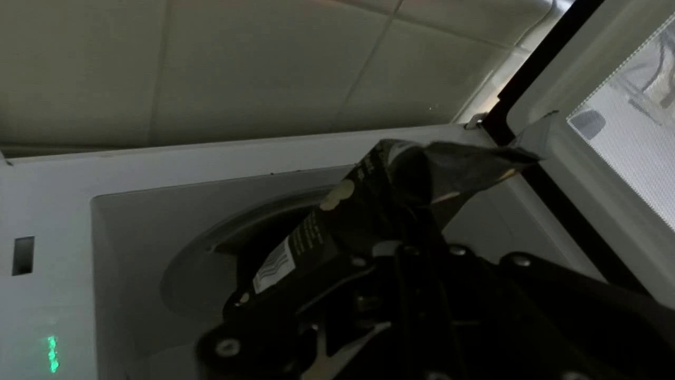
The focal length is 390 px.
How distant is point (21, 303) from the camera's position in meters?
0.21

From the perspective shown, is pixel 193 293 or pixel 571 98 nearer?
pixel 571 98

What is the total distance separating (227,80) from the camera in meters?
0.28

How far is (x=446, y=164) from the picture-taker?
15.1 cm

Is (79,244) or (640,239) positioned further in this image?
(640,239)

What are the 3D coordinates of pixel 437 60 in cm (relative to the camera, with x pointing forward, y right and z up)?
(35.0, 8.9, 11.8)

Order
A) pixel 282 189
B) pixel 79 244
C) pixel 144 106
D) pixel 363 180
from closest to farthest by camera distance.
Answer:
pixel 363 180 → pixel 79 244 → pixel 144 106 → pixel 282 189

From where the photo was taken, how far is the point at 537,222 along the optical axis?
0.35 meters

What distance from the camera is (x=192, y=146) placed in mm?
298

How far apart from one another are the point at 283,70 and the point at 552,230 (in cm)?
26.6

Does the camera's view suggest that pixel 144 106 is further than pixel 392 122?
No

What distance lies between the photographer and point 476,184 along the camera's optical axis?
0.488 feet

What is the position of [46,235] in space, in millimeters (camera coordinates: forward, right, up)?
(229, -174, -26)

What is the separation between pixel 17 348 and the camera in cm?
19.5

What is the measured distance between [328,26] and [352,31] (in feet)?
0.07

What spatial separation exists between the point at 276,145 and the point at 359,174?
0.539ft

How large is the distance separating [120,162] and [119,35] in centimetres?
8.6

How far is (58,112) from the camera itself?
256 mm

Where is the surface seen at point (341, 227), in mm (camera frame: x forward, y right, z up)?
(174, 1, -16)

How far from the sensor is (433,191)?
151mm

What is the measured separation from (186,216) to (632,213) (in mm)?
343

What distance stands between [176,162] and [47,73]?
9.1 centimetres

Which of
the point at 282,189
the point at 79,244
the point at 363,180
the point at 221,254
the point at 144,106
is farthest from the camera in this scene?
the point at 221,254
